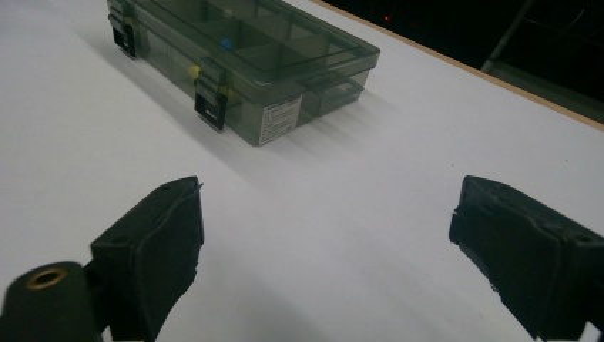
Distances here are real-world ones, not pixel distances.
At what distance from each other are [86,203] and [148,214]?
106 millimetres

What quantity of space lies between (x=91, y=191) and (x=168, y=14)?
0.138 metres

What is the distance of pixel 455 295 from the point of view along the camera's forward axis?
0.151 metres

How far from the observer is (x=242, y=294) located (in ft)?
0.428

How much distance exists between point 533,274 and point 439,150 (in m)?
0.190

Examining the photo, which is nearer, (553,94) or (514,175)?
(514,175)

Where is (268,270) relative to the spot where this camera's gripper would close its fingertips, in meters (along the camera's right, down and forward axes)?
(-0.024, 0.036, 0.029)

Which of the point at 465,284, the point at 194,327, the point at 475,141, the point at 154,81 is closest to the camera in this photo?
the point at 194,327

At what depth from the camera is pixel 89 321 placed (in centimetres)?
4.7

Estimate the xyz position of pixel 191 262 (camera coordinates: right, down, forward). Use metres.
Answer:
(-0.029, 0.024, 0.081)

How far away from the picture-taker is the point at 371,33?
1.420 ft

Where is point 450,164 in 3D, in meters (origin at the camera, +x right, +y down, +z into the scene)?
(0.114, -0.006, 0.233)

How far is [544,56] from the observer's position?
1434 millimetres

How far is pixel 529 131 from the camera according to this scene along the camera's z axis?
304 millimetres

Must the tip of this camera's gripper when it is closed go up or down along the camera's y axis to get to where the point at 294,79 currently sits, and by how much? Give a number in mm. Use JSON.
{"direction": "up", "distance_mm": 64}

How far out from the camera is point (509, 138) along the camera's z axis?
28.3 centimetres

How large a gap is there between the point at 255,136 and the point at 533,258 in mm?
157

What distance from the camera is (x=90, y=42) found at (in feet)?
0.862

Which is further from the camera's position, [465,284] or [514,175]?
[514,175]

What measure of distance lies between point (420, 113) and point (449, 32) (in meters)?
1.619

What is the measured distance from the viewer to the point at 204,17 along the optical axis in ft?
0.909

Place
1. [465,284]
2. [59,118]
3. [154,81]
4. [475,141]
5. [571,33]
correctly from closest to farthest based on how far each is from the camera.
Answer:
[465,284], [59,118], [154,81], [475,141], [571,33]

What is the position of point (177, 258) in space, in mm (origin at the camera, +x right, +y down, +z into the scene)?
(-29, 21, 73)

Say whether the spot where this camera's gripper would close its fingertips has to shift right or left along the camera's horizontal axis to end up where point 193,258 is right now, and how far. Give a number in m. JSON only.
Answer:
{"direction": "left", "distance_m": 0.037}

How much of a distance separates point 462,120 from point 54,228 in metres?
0.314

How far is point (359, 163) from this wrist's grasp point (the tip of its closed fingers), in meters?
0.106
